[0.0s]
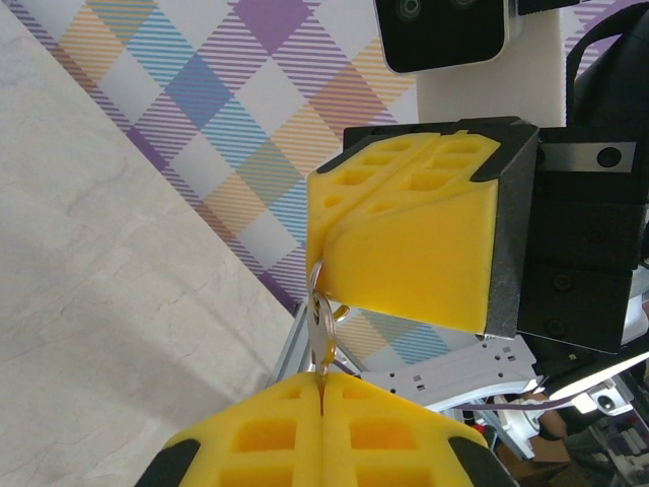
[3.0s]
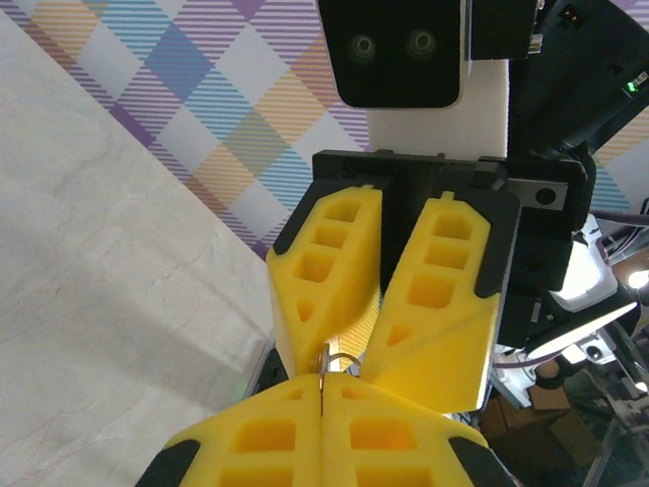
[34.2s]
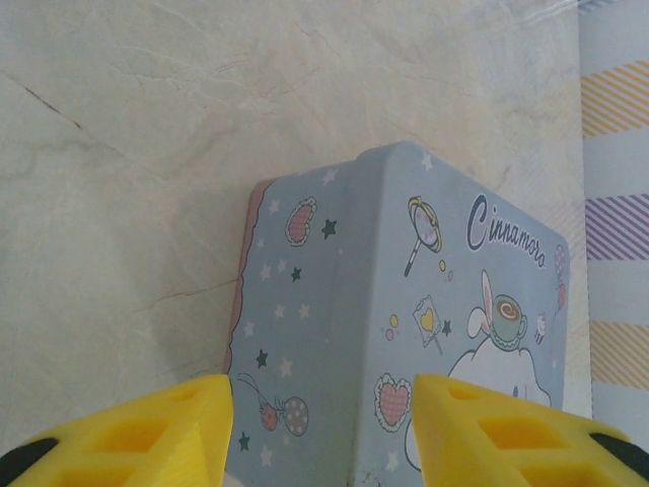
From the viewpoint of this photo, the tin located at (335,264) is 12.2cm away.
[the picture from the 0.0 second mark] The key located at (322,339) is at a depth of 7.9cm.
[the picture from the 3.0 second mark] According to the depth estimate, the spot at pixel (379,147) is 15.2cm from the camera.
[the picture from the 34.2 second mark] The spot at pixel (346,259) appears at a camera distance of 11.9cm.
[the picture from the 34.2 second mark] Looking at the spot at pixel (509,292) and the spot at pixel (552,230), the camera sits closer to the spot at pixel (509,292).
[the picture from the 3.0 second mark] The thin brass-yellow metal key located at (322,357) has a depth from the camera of 9.7cm.
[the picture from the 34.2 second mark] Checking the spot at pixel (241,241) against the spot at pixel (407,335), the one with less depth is the spot at pixel (407,335).
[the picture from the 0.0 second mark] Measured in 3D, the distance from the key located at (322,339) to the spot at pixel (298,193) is 62.5cm.
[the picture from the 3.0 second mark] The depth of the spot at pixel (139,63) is 65.6cm.
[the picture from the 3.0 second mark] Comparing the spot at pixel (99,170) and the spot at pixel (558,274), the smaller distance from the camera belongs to the spot at pixel (558,274).
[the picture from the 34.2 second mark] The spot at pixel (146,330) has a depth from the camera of 14.2cm.
